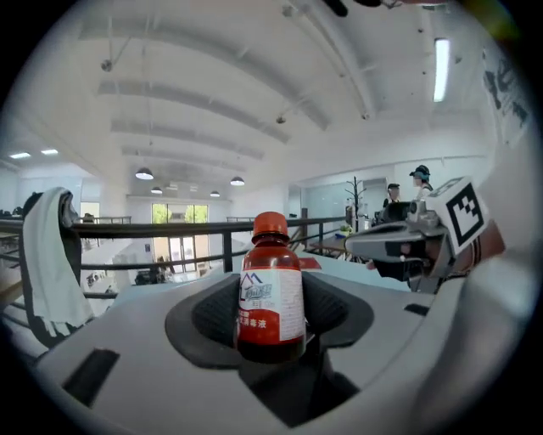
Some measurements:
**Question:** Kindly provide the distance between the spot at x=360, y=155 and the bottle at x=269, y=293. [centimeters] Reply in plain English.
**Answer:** The bottle at x=269, y=293 lies at a distance from the spot at x=360, y=155 of about 409.4 cm.

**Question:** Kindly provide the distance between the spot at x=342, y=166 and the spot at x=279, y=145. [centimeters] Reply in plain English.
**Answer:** The spot at x=279, y=145 lies at a distance from the spot at x=342, y=166 of about 262.8 cm.

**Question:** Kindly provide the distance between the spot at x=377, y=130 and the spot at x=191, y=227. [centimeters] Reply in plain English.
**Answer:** The spot at x=191, y=227 lies at a distance from the spot at x=377, y=130 of about 438.6 cm.

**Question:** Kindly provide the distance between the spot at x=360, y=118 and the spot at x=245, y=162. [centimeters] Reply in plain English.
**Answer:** The spot at x=245, y=162 lies at a distance from the spot at x=360, y=118 of about 493.6 cm.

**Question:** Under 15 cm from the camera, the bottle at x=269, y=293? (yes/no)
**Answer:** yes

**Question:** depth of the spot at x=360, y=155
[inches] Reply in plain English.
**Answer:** The spot at x=360, y=155 has a depth from the camera of 113.6 in.

